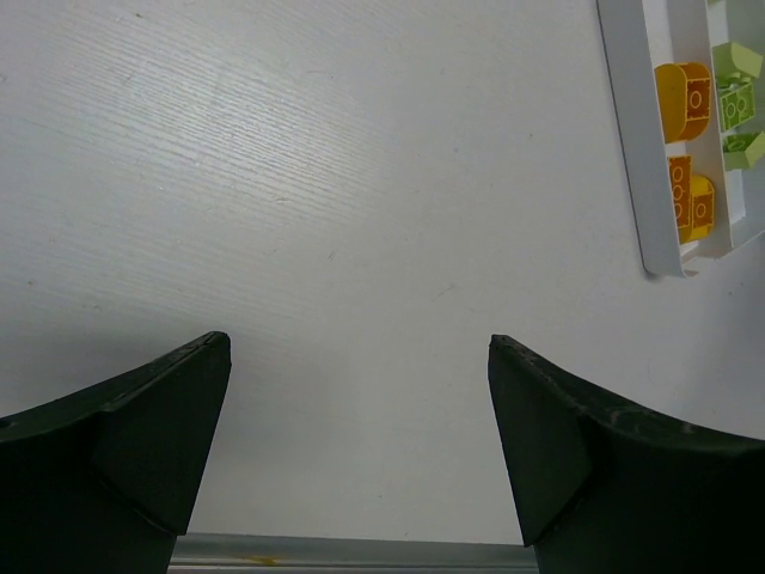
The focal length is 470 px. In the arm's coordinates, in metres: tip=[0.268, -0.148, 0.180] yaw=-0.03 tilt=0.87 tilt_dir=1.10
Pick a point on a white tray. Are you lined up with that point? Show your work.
White tray: at (638, 47)
Going straight down, the gripper lands at: (247, 288)
Offset right in the picture ≈ 0.294 m
Offset up in the picture ≈ 0.180 m
Picture right, in the arm's axes = (cos(yaw), sin(yaw)) = (cos(-0.03), sin(-0.03)) = (1.000, -0.030)
Picture up, in the arm's axes = (-sin(yaw), cos(yaw)) = (0.030, 1.000)
Move = offset right * picture right + offset up * picture up = 0.294 * (1.000, -0.030) + 0.180 * (0.030, 1.000) = (0.299, 0.171) m
Target = tip + move = (0.268, -0.148) + (0.299, 0.171) = (0.567, 0.023) m
Distance to move = sqrt(0.299^2 + 0.171^2) = 0.344 m
Lined up (within 0.02 m)? 0.344 >= 0.02, so no
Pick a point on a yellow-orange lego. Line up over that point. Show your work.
Yellow-orange lego: at (684, 84)
Going straight down, the gripper lands at: (247, 288)
Offset right in the picture ≈ 0.332 m
Offset up in the picture ≈ 0.154 m
Picture right, in the arm's axes = (cos(yaw), sin(yaw)) = (cos(-0.03), sin(-0.03)) = (1.000, -0.030)
Picture up, in the arm's axes = (-sin(yaw), cos(yaw)) = (0.030, 1.000)
Move = offset right * picture right + offset up * picture up = 0.332 * (1.000, -0.030) + 0.154 * (0.030, 1.000) = (0.337, 0.144) m
Target = tip + move = (0.268, -0.148) + (0.337, 0.144) = (0.605, -0.004) m
Distance to move = sqrt(0.337^2 + 0.144^2) = 0.366 m
Lined up already (within 0.02 m)? 0.366 >= 0.02, so no
